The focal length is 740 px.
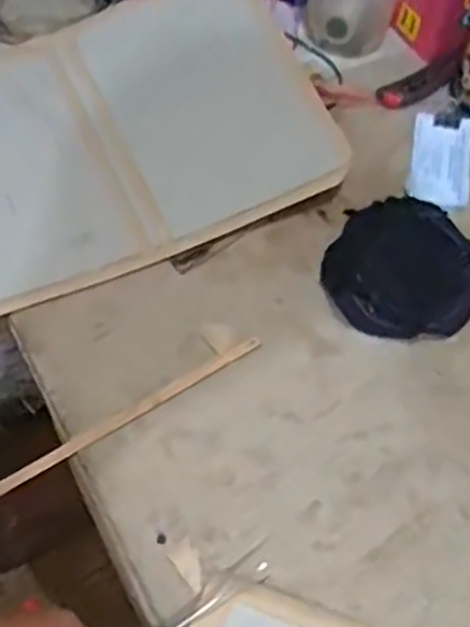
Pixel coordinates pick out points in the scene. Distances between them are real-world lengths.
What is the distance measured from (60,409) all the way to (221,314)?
186 millimetres

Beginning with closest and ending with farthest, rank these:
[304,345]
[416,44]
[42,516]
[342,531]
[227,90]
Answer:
[342,531]
[304,345]
[227,90]
[416,44]
[42,516]

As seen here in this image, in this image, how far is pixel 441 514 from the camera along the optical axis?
2.239ft

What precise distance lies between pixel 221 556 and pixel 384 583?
148mm

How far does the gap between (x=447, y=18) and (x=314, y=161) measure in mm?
286

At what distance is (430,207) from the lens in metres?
0.835

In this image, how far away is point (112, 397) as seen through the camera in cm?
71.9

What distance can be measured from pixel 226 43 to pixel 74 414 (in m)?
0.467

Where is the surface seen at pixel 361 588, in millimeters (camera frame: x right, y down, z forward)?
(113, 246, 651)

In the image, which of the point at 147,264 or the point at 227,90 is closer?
the point at 147,264

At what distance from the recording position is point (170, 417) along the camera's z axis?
711 millimetres

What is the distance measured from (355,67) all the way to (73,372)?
534 millimetres

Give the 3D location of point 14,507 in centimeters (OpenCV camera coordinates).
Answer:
(-36.4, 32.0, 121.8)

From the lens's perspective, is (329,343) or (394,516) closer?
(394,516)

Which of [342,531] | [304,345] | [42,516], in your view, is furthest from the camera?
[42,516]

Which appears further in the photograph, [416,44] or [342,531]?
[416,44]

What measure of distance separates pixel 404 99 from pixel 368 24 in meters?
0.118

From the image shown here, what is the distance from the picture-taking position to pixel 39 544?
133.2 cm

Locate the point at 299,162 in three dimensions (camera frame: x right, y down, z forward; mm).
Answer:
(71, -165, 828)

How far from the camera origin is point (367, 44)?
3.194 feet

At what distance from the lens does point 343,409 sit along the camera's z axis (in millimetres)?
730

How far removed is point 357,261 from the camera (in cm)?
79.6

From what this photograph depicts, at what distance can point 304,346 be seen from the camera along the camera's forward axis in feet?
2.484
